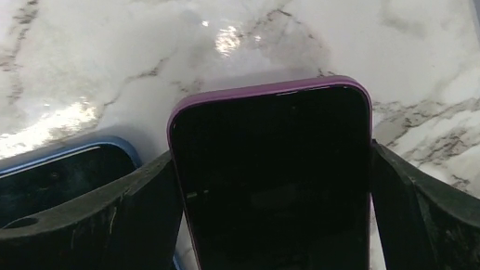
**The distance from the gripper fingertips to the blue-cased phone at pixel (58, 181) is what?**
8 cm.

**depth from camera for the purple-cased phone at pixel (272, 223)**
14 cm.

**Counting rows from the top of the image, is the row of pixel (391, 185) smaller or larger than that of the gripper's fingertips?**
Larger.

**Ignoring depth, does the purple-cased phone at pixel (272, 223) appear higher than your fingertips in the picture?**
No.

